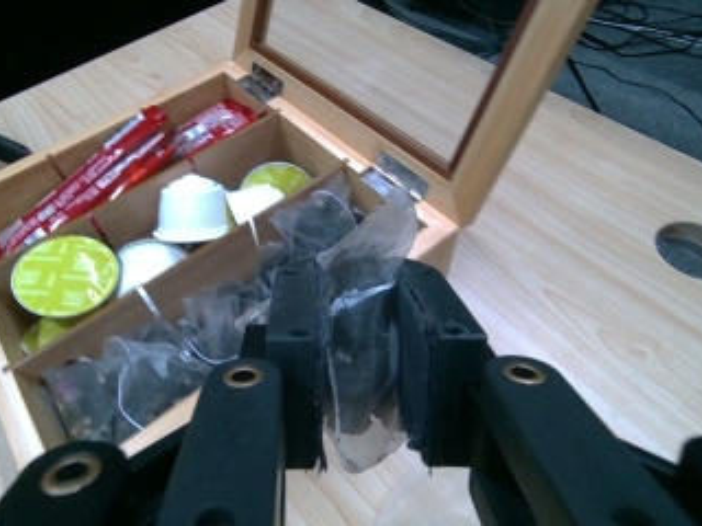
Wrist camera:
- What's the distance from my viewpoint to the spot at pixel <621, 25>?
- The distance from the camera to the spot at pixel <621, 25> comes out to 169.8 cm.
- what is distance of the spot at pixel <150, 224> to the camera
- Along the camera's viewing axis, the spot at pixel <150, 224> is 29.7 cm out.
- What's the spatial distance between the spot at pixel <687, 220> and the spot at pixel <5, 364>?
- Measured in 3D, the distance from the spot at pixel <687, 220> to the spot at pixel <5, 364> is 42.7 cm.
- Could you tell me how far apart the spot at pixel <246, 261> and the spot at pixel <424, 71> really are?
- As the crow flies, the spot at pixel <246, 261> to the spot at pixel <424, 71> is 16.5 cm.
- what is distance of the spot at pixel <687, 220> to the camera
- The z-distance from the camera to the spot at pixel <687, 220> is 35.1 cm.
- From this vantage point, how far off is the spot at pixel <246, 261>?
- The estimated depth of the spot at pixel <246, 261> from the camera is 27.4 cm.
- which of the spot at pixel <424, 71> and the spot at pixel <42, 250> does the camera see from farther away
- Between the spot at pixel <424, 71> and the spot at pixel <42, 250>, the one lying at greater depth is the spot at pixel <424, 71>.
